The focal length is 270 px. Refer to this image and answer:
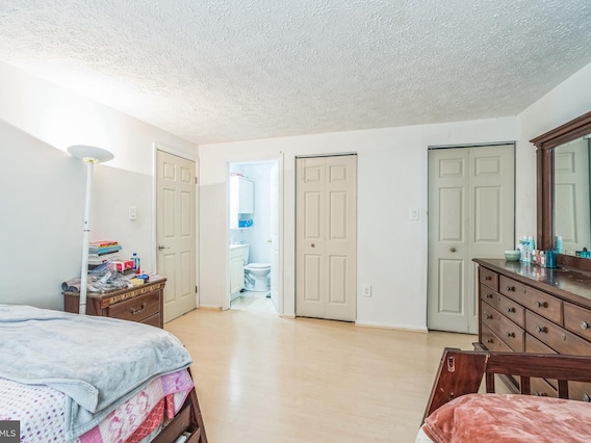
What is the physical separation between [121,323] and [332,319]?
8.12 feet

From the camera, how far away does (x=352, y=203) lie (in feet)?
10.8

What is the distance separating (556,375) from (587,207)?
159 centimetres

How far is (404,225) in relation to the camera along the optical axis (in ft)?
10.2

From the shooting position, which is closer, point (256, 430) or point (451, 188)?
point (256, 430)

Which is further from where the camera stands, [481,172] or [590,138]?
[481,172]

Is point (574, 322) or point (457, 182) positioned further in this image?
point (457, 182)

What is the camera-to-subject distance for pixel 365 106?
2.54 m

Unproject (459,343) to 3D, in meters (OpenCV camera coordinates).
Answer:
(1.62, 1.22, 2.80)

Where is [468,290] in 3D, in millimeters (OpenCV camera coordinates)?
(1840, 741, 3021)

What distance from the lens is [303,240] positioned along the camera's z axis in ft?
11.3

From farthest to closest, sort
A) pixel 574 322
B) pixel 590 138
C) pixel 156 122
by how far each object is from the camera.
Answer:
pixel 156 122 → pixel 590 138 → pixel 574 322

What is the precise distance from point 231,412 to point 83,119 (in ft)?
8.18

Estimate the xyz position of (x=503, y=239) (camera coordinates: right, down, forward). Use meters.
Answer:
(2.14, 0.19, 2.95)

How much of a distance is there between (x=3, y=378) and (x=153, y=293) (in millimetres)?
1405

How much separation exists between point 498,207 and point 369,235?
132cm

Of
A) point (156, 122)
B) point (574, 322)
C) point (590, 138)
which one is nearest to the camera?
point (574, 322)

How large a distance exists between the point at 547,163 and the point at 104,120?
12.3ft

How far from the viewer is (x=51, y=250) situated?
190cm

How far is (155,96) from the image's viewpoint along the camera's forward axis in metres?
2.19

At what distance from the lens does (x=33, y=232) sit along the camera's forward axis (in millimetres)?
1784

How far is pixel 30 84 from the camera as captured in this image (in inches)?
70.3

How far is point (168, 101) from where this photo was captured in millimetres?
2295
